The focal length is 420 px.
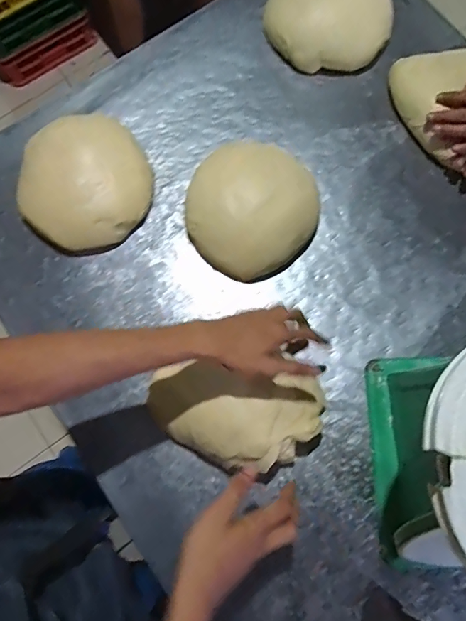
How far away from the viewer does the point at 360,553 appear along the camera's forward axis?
1.773ft

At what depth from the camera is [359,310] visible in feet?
2.03

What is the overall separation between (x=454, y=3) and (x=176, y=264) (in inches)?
82.00

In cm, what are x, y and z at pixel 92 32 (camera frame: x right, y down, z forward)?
(-54.4, -107.9, 161.6)

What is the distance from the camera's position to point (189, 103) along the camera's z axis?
2.292ft

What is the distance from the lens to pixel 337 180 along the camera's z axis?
667 mm

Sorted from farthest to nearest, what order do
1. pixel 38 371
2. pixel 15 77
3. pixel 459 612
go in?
pixel 15 77 > pixel 459 612 > pixel 38 371

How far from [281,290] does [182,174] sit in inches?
9.81

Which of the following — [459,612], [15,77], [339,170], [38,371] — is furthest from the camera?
[15,77]

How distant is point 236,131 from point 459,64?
0.35m

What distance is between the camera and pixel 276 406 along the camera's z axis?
518 millimetres

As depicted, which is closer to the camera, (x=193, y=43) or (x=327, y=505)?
(x=327, y=505)

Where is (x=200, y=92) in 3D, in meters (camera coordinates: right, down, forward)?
(-0.054, -0.365, 0.699)

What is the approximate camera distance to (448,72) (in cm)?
62.0

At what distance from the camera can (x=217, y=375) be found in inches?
21.30

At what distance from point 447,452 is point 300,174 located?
0.41 meters

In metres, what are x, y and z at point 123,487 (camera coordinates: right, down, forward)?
(-0.148, 0.240, 0.565)

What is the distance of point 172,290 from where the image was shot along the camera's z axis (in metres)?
0.63

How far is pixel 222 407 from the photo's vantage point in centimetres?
51.9

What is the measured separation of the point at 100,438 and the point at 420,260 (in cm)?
59.5

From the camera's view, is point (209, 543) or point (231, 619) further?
point (231, 619)

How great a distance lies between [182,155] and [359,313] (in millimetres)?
380
